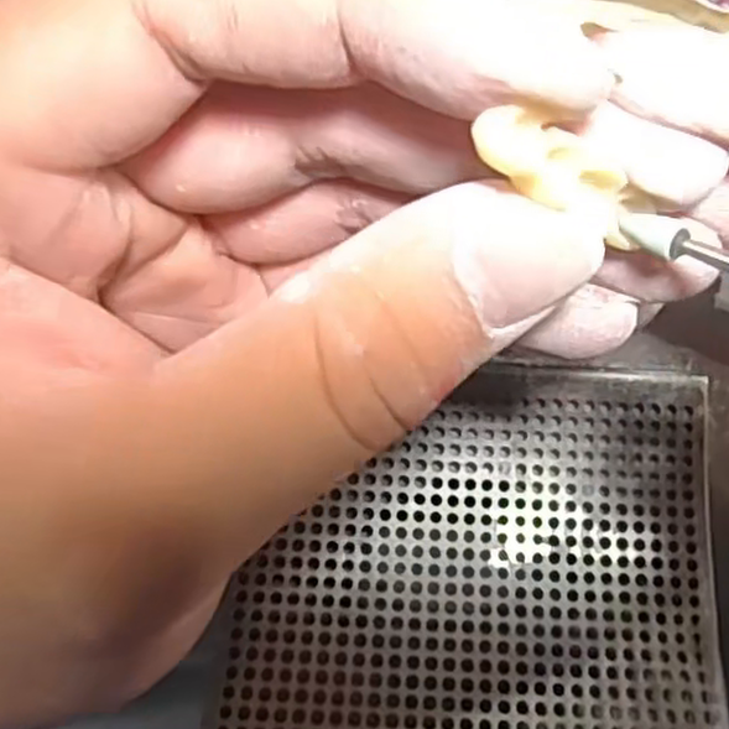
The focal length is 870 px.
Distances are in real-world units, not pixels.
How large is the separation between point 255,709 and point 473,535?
0.175ft

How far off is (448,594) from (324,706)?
31 mm

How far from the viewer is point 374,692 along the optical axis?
0.175 metres

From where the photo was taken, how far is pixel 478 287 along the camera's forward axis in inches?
3.72

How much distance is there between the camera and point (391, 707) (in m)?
0.173

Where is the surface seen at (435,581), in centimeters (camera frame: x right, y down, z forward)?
(1.5, 4.3, 18.2)

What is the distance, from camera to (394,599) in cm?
18.1

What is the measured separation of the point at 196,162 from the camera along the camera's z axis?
0.360 feet

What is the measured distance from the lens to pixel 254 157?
4.30 inches

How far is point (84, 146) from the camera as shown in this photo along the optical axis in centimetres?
9.5

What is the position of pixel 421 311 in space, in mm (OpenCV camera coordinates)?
(6, -6, 93)

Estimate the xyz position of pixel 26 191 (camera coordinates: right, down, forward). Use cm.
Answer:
(-3.7, -1.9, 9.6)

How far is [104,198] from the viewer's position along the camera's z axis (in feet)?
0.351

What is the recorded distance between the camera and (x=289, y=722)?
173 mm

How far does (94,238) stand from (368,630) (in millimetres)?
104
